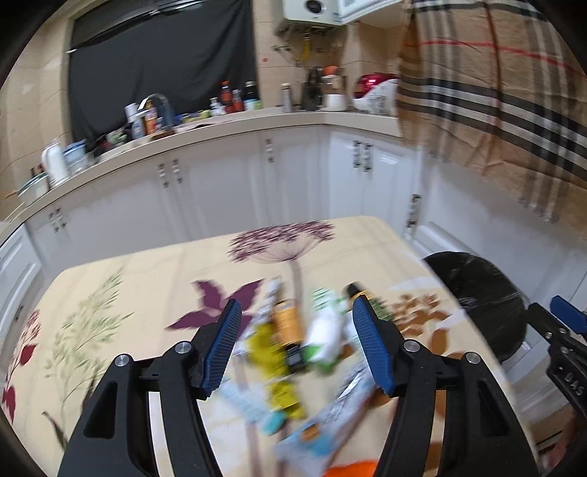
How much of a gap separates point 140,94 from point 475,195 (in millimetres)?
1872

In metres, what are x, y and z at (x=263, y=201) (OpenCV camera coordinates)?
(-0.172, -0.231, 1.133)

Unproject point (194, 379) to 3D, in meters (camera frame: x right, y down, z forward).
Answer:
(-0.035, 0.046, 0.061)

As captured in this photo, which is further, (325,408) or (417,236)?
(417,236)

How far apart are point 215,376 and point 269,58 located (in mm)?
1716

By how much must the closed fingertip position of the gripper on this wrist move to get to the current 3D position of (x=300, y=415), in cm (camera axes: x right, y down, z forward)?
(0.3, 10.3, 1.4)

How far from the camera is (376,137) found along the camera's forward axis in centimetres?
72.4

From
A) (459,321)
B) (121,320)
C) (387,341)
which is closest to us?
(387,341)

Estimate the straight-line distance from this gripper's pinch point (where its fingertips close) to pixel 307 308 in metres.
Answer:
0.12

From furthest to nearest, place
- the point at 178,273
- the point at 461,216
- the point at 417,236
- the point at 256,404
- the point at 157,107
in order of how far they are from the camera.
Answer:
the point at 157,107 > the point at 417,236 > the point at 461,216 > the point at 178,273 > the point at 256,404

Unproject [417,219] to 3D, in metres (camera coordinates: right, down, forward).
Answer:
(0.392, -0.087, 0.655)

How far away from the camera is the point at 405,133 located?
487 millimetres

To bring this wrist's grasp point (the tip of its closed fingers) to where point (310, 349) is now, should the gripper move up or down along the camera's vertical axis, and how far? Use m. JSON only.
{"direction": "down", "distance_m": 0.053}

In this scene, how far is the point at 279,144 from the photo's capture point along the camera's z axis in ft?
3.26

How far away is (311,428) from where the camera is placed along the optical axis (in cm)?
12.2

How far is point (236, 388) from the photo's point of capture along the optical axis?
15.9 centimetres

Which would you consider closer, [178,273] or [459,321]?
[459,321]

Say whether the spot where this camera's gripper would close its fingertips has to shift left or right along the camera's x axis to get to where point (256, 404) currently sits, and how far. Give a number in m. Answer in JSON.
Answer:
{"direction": "left", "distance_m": 0.032}

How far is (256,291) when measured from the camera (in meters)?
0.27

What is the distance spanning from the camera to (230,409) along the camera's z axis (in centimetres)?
15.1

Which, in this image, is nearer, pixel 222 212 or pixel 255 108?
pixel 222 212

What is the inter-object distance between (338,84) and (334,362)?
1.37 metres

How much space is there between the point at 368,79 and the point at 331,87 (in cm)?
26.9

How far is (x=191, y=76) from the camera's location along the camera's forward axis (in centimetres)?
107.2

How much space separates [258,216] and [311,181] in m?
0.34

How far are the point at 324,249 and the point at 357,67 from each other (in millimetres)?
1367

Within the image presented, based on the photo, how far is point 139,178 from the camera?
2.702ft
